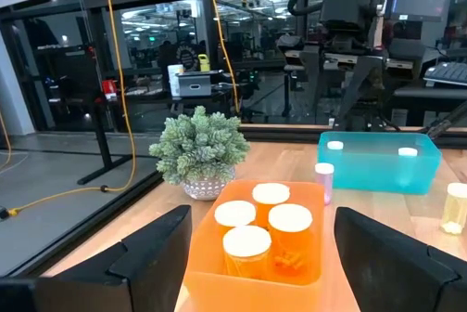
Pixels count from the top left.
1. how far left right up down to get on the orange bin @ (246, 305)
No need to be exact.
Left 0 cm, down 14 cm
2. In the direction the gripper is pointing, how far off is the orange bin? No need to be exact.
10 cm
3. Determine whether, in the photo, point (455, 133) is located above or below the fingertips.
Above
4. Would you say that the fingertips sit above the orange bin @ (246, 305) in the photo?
Yes
